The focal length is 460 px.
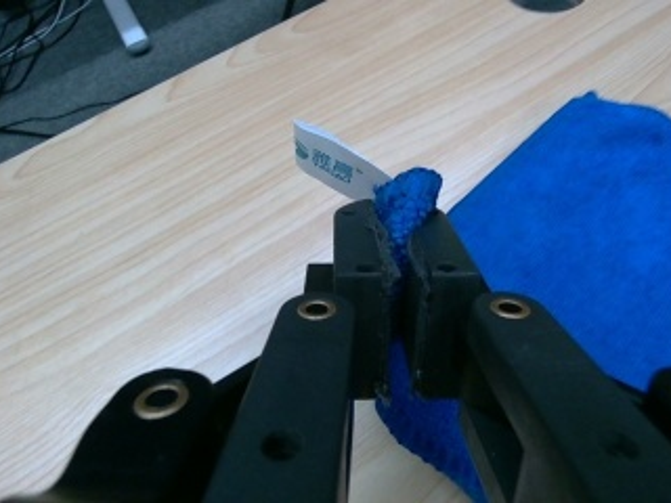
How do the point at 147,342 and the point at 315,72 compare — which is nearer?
the point at 147,342

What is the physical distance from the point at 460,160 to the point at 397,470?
0.141 meters

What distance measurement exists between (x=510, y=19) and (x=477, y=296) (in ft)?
0.812

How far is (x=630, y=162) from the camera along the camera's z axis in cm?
20.4

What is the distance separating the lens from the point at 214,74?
0.276 metres

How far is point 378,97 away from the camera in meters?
0.248

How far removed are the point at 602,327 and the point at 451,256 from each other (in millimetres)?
117

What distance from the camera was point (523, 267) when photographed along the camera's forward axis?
0.612ft

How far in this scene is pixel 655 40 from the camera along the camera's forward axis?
9.49 inches

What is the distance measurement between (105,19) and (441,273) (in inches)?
70.66

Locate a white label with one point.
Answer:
[330,160]

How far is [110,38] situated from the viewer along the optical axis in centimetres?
145.6

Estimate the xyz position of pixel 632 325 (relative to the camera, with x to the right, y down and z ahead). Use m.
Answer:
(0.114, 0.028, 0.168)

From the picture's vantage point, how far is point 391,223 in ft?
0.340

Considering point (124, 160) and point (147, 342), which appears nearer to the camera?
point (147, 342)

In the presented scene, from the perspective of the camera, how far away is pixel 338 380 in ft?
0.198

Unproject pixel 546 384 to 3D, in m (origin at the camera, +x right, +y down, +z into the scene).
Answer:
(0.027, 0.017, 0.057)

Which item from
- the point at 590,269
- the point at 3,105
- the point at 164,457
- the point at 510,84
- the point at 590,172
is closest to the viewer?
the point at 164,457
